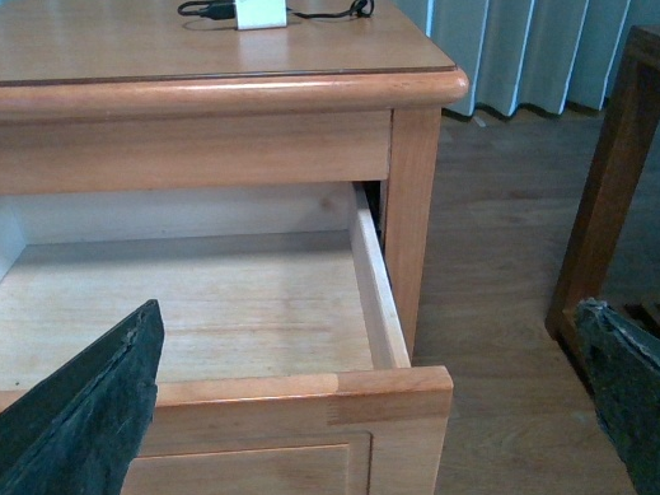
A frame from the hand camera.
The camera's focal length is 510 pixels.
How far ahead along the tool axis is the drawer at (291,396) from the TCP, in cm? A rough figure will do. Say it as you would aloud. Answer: eight centimetres
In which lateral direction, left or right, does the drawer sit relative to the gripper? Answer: left
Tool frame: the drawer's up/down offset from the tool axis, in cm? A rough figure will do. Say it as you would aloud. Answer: down: thirteen centimetres
